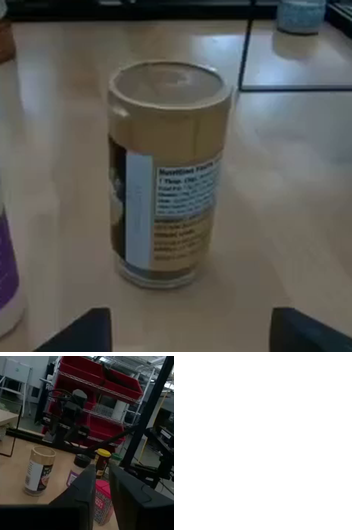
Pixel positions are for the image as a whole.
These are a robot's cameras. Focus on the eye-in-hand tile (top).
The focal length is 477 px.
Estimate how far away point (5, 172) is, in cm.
36.3
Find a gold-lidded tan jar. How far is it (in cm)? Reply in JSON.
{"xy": [166, 170], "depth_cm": 22.3}
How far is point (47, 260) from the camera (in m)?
0.29
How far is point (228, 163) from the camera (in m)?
0.39
